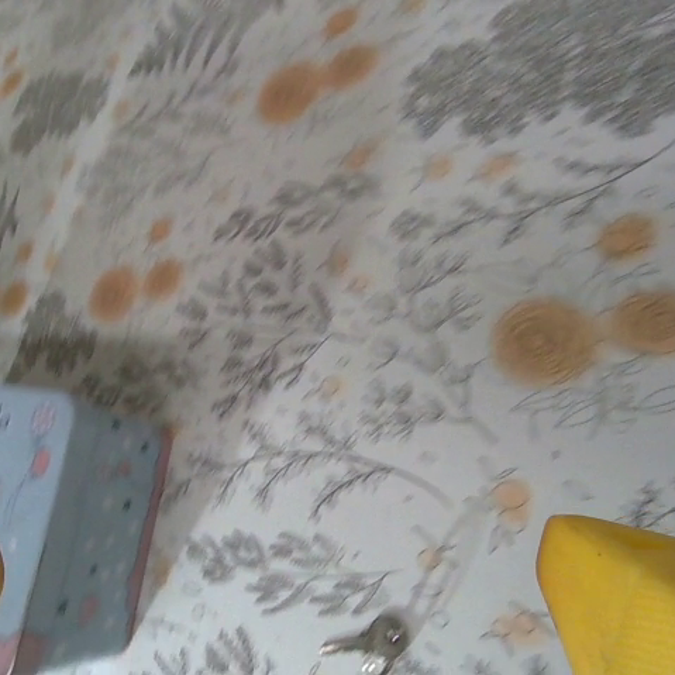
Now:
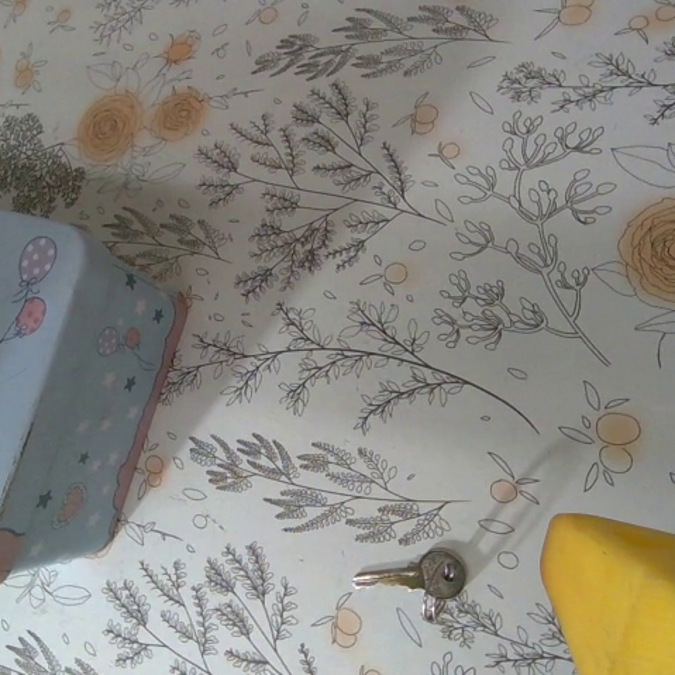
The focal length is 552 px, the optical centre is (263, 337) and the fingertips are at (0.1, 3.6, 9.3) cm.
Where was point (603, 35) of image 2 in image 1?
[459, 183]
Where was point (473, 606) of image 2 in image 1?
[417, 663]
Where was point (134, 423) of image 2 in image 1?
[136, 536]
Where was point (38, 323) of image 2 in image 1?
[45, 468]
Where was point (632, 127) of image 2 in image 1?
[488, 249]
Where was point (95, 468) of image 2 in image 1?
[105, 578]
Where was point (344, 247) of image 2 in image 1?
[289, 369]
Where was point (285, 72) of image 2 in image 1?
[236, 237]
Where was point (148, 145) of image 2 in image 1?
[142, 306]
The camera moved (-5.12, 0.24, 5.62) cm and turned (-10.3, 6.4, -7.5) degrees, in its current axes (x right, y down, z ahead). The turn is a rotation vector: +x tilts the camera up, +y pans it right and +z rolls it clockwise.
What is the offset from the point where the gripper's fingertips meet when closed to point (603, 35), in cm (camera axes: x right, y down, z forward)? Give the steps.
Same point in image 1: (459, 183)
Lens distortion: small
Without the rotation = (459, 183) rotated by (10.3, -6.4, 7.5) degrees = (427, 102)
Disparity in x = 427 − 603 = -176 px
Pixels from centre = 427 − 263 = 164 px
Depth = (focal length × move right − pixels from centre × move ahead) ÷ disparity = (552 × (-5.12) − 164 × 5.62) ÷ (-176) = (-2826.24 − 921.68) ÷ (-176) = -3747.92 ÷ (-176) = 21.3 cm
Right of the camera ≈ 13.3 cm
Down from the camera ≈ -11.8 cm
From the fingertips = (right, down, depth) − fingertips = (13.3, -11.8, 21.3) − (0.1, 3.6, 9.3) = (13.2, -15.4, 12.0) cm
Between the fingers? no
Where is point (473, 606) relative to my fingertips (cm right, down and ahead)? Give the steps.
Same point in image 1: (417, 663)
Lens distortion: small
Without the rotation = (417, 663) rotated by (10.3, -6.4, 7.5) degrees = (309, 547)
Disparity in x = 309 − 473 = -164 px
Pixels from centre = 309 − 263 = 46 px
Depth = (focal length × move right − pixels from centre × move ahead) ÷ disparity = (552 × (-5.12) − 46 × 5.62) ÷ (-164) = (-2826.24 − 258.52) ÷ (-164) = -3084.76 ÷ (-164) = 18.8 cm
Right of the camera = (x − centre x) × depth ÷ focal length = (473 − 263) × 18.8 ÷ 552 = 7.2 cm
Down from the camera = (y − centre y) × depth ÷ focal length = (606 − 337) × 18.8 ÷ 552 = 9.2 cm
From the fingertips = (right, down, depth) − fingertips = (7.2, 9.2, 18.8) − (0.1, 3.6, 9.3) = (7.1, 5.6, 9.5) cm
Between the fingers? no
